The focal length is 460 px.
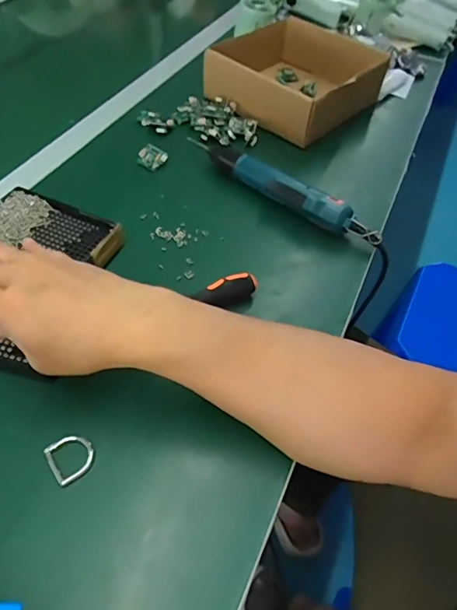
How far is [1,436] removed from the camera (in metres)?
0.358

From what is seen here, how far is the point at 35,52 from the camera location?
4.084 feet

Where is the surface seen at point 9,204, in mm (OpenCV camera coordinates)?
(-235, -108, 497)

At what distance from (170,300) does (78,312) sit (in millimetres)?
63

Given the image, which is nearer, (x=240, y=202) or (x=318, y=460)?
(x=318, y=460)

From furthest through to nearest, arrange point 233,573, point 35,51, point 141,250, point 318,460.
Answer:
point 35,51 > point 141,250 > point 318,460 > point 233,573

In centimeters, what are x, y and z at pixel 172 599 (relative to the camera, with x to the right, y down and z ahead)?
(-3.5, 18.7, 29.4)

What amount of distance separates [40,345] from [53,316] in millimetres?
23

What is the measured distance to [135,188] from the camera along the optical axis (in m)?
0.560

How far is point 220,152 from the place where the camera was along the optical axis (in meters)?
0.589

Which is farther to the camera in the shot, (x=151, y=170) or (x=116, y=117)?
(x=116, y=117)

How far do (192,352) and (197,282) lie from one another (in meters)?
0.169

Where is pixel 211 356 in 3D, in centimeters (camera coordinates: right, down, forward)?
(-1.2, 3.6, 32.1)

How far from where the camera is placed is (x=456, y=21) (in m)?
0.950

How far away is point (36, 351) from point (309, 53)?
680 mm

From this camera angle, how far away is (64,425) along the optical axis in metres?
0.369

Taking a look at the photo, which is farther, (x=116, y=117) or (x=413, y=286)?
(x=413, y=286)

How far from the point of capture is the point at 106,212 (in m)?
0.529

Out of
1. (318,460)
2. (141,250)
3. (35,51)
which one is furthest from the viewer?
(35,51)

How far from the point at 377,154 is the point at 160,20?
1229mm

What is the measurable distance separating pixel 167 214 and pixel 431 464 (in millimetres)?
371

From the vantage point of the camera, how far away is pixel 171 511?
12.90 inches

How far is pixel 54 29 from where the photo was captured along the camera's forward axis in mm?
1222
